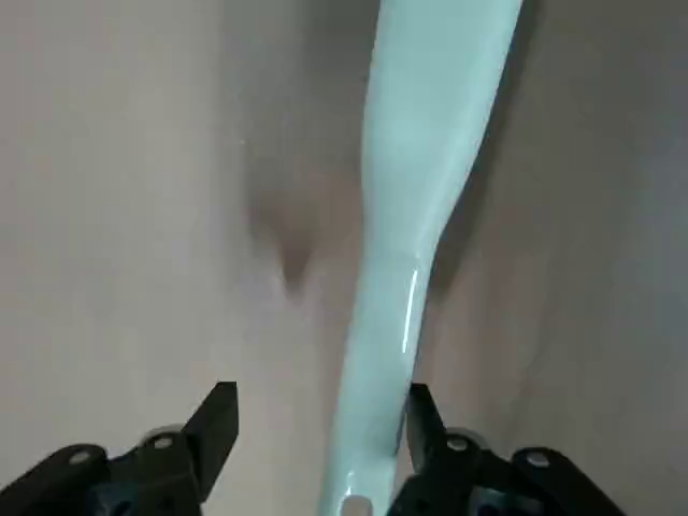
end effector lateral offset to the scoop near (441, 53) (cm; use signs: + is right) = 3.6
the scoop near (441, 53) depth (from camera) (cm) = 12.1
